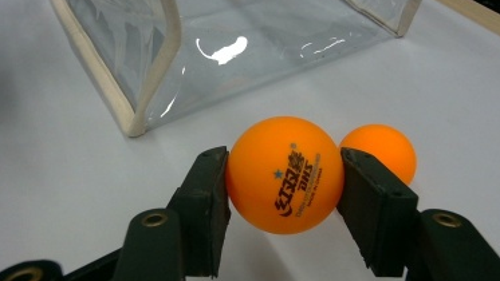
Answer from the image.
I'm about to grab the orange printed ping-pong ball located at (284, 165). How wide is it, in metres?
Close to 0.031 m.
